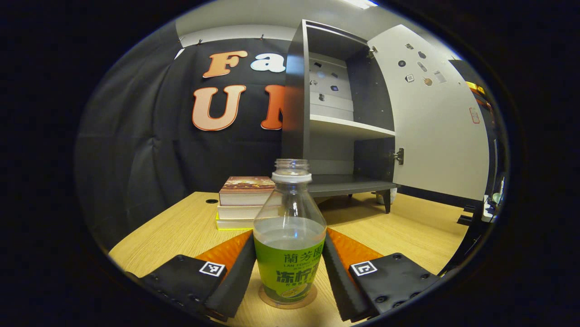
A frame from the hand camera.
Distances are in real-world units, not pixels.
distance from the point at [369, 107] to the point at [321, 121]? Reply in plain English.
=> My estimate is 14.9 inches.
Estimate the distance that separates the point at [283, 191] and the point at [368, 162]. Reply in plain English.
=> I get 22.0 inches.
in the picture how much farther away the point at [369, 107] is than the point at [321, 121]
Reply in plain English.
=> Depth difference is 7.5 inches.
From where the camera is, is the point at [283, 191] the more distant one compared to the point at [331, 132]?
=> no
